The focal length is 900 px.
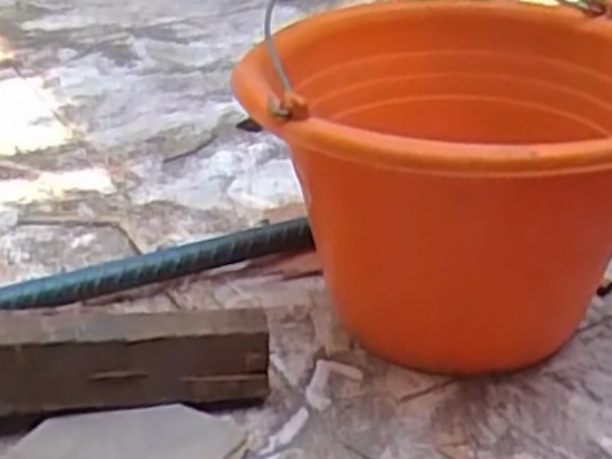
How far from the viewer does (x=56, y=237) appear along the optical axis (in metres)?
0.664

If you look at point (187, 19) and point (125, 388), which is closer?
point (125, 388)

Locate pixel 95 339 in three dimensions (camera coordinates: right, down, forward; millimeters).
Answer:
(-108, 56, 458)

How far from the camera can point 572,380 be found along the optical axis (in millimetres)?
506

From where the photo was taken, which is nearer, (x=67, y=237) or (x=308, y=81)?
(x=308, y=81)

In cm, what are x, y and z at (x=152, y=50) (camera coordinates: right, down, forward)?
(-18.0, -21.0, 105.3)

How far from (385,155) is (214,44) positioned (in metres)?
0.711

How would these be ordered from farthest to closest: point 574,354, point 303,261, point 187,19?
point 187,19 > point 303,261 > point 574,354

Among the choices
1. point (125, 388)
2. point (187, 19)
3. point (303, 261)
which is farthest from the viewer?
point (187, 19)

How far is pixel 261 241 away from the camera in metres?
0.614

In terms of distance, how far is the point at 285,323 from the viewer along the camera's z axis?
0.563m

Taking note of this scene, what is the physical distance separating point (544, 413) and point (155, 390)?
20.8 centimetres

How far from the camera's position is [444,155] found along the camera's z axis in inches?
15.44

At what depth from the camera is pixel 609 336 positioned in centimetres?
54.0

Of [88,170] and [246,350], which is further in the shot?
[88,170]

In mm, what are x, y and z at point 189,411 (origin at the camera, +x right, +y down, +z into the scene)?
(-62, 97, 476)

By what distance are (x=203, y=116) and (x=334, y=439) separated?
46.7 cm

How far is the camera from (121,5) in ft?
4.099

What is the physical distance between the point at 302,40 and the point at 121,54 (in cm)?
54.9

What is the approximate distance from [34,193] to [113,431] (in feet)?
1.058

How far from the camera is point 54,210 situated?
700 mm

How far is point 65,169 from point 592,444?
49.5 cm

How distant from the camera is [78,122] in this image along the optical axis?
2.834 feet
